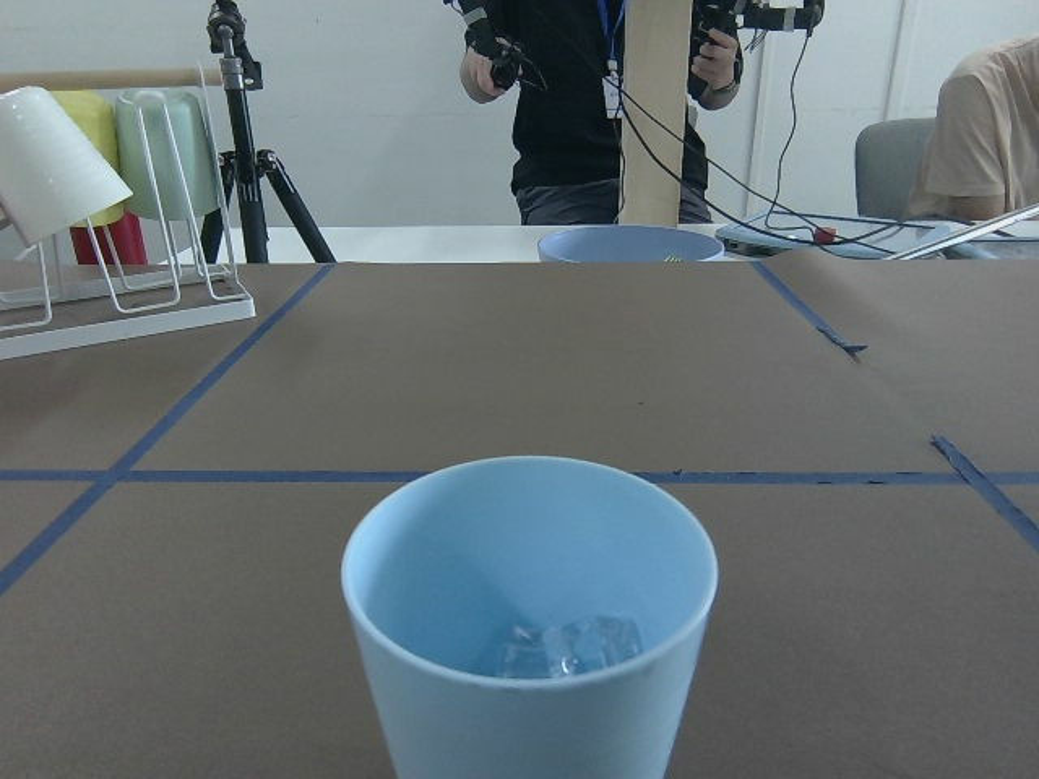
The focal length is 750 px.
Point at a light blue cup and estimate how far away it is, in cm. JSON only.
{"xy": [481, 547], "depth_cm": 19.1}
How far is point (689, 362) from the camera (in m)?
0.480
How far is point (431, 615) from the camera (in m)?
0.185
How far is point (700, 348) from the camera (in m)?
0.503
